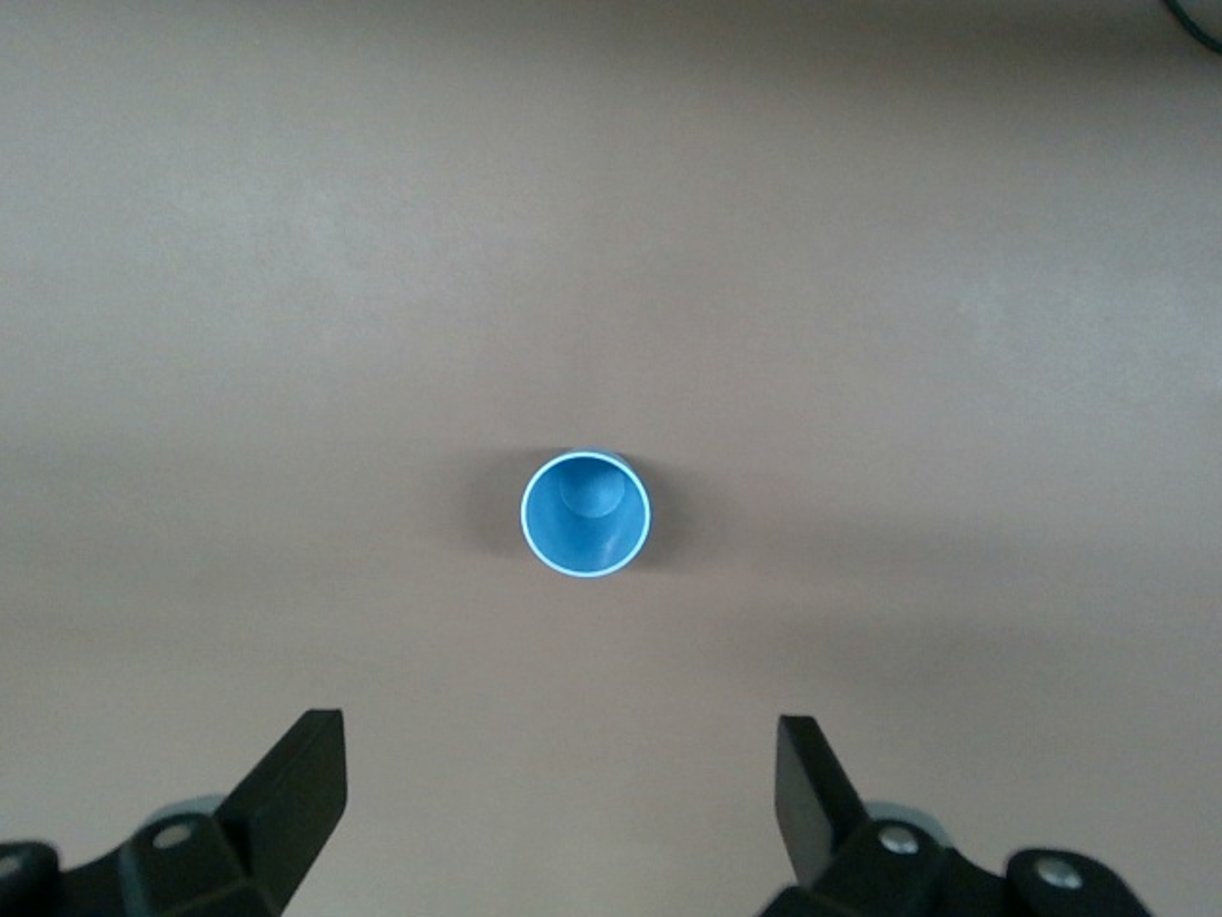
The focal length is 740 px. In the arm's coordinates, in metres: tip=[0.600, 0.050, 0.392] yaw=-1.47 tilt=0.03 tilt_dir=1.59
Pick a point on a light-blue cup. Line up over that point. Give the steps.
Light-blue cup: at (587, 514)
Where the gripper would land: (612, 482)
Error right in the picture ≈ -0.020 m
Error up in the picture ≈ -0.024 m
Picture right, in the arm's axes = (cos(yaw), sin(yaw)) = (cos(-1.47), sin(-1.47)) = (0.101, -0.995)
Picture up, in the arm's axes = (-sin(yaw), cos(yaw)) = (0.995, 0.101)
Move = error right × picture right + error up × picture up = -0.020 × (0.101, -0.995) + (-0.024) × (0.995, 0.101) = (-0.026, 0.017) m
Target = tip + move = (0.600, 0.050) + (-0.026, 0.017) = (0.574, 0.067) m
Length of the move = √((-0.026)² + 0.017²) = 0.031 m
Lined up already (within 0.02 m)? 0.031 ≥ 0.02, so no
